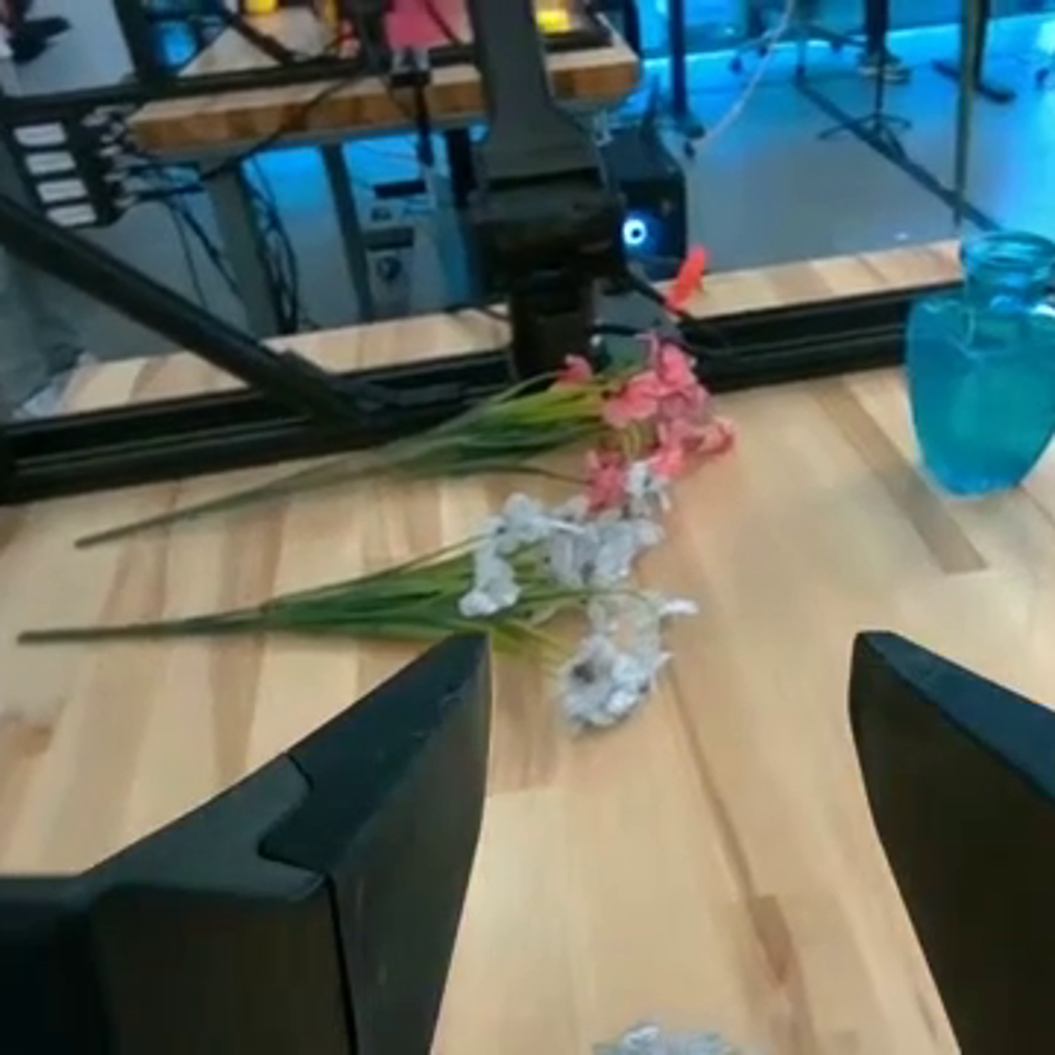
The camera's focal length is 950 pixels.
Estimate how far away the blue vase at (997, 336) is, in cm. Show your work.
Real size ≈ 12.8 cm
Endpoints: (997, 235), (997, 487)
Apparent size = 487 - 235 = 252 px
Depth = focal length · real size / apparent size = 950 · 12.8 / 252 = 48.3 cm
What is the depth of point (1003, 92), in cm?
411.7
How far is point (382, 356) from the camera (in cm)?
69.4
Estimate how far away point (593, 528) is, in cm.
45.8
